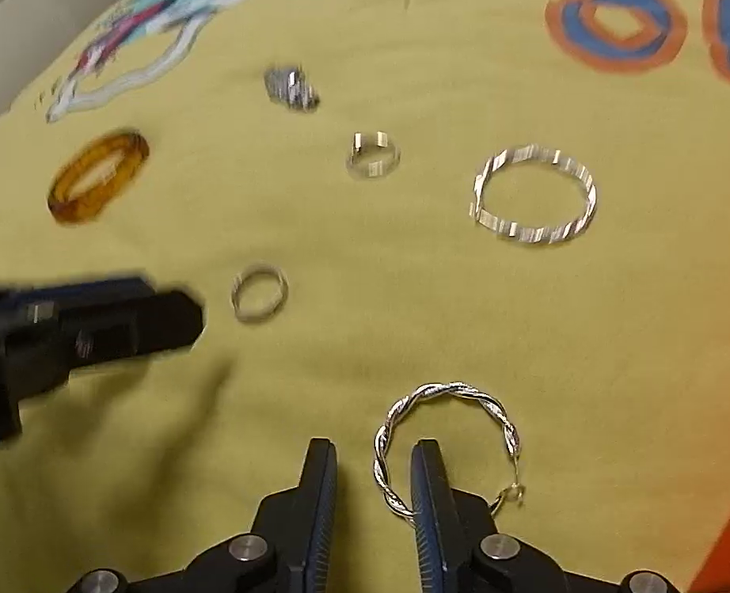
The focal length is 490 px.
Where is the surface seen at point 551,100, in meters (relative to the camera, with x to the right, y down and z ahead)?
(0.077, -0.083, 0.181)

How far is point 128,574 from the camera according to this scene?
0.385ft

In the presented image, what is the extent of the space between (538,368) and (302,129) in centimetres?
15.5

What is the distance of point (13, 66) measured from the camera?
997 mm

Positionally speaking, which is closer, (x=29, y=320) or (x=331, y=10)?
(x=29, y=320)

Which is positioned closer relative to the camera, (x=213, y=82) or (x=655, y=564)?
(x=655, y=564)

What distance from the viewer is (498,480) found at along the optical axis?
107 mm

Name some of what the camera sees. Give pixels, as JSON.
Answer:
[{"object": "twisted hoop", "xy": [435, 390]}]

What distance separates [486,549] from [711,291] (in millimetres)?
102

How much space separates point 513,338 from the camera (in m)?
0.13

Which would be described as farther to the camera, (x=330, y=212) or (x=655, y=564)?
(x=330, y=212)

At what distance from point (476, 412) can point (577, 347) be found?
0.03 metres

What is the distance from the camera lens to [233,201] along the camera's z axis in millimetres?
201

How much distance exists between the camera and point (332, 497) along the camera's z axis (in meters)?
0.09

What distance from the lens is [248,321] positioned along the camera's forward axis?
15.9cm

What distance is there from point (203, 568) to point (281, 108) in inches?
8.72

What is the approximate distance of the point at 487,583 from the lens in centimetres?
6.9

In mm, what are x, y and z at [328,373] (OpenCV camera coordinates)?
(-10, 22, 138)
